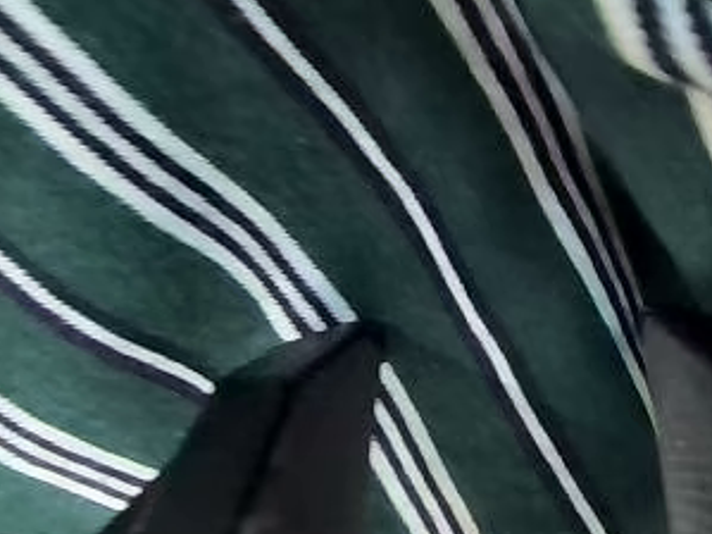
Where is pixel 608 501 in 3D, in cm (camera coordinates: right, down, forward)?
(3.9, 3.7, 10.7)

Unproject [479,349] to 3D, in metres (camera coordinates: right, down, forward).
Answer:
(0.018, 0.012, 0.102)

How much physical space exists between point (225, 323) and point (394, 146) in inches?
1.25

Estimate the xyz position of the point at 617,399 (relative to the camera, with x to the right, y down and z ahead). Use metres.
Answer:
(0.039, 0.020, 0.102)

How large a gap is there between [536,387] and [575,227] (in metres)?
0.025

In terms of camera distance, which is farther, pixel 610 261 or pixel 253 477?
pixel 610 261

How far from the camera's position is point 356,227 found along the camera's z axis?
9.6 centimetres

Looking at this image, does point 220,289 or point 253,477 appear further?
point 220,289

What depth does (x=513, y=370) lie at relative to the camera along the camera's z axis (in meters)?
0.102

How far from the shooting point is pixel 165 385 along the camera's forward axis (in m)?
0.100

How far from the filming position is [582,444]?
4.13 inches

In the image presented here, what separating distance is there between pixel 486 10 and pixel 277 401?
0.166 feet

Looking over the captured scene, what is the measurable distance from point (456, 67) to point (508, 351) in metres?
0.040

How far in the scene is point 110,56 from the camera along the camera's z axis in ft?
0.287

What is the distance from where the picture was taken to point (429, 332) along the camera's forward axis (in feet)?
0.335

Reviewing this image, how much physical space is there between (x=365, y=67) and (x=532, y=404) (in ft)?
0.173

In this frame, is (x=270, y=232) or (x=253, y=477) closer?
(x=253, y=477)

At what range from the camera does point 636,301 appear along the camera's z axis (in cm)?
9.7

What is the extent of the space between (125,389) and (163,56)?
0.043 metres

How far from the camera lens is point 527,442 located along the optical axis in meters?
0.106

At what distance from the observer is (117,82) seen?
0.089m
